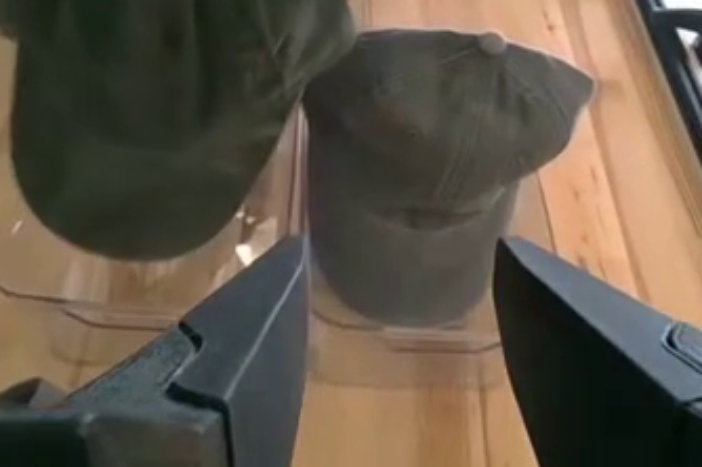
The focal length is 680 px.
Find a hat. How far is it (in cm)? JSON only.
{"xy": [442, 110], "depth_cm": 40.8}
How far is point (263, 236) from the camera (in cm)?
52.6
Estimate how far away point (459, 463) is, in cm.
43.2
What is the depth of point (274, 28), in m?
0.291
